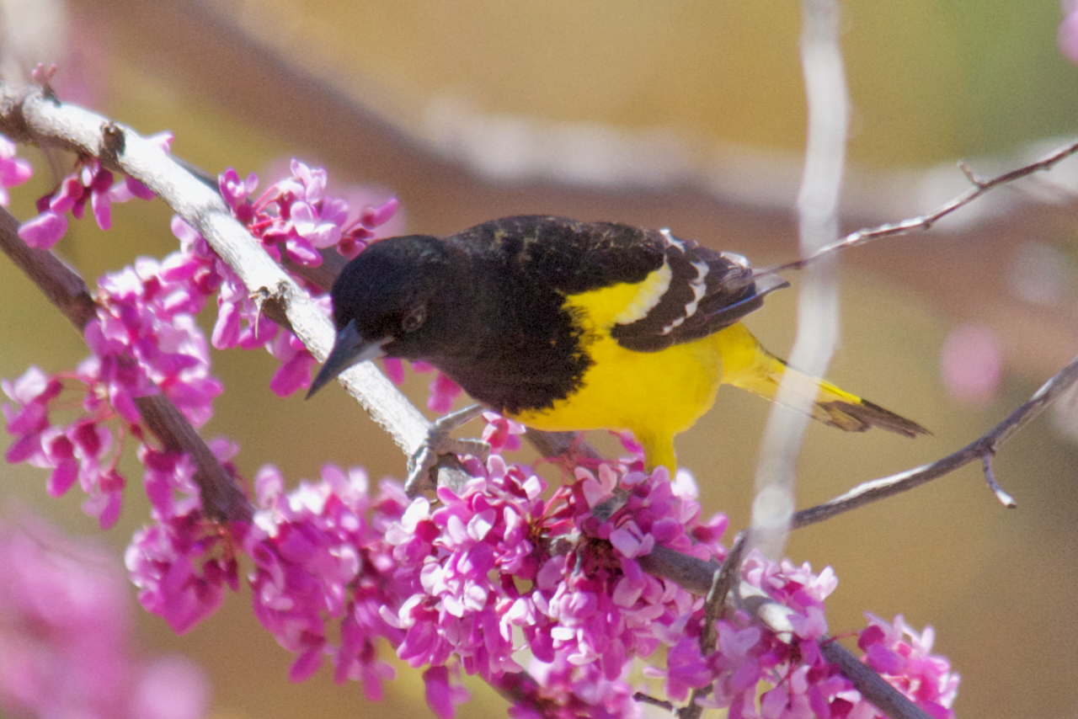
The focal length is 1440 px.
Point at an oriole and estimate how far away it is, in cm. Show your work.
Position in the image: (576, 327)
Endpoints: (334, 284), (920, 427)
Size in the image = √((920 − 334)² + (427 − 284)²) = 603 px
Actual size ≈ 16.5 cm
Depth = focal length × actual size / size in the image = 1440 × 16.5 / 603 = 39.4 cm
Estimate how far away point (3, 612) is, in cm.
37.8
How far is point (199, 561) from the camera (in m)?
0.349
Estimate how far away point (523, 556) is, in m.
0.318
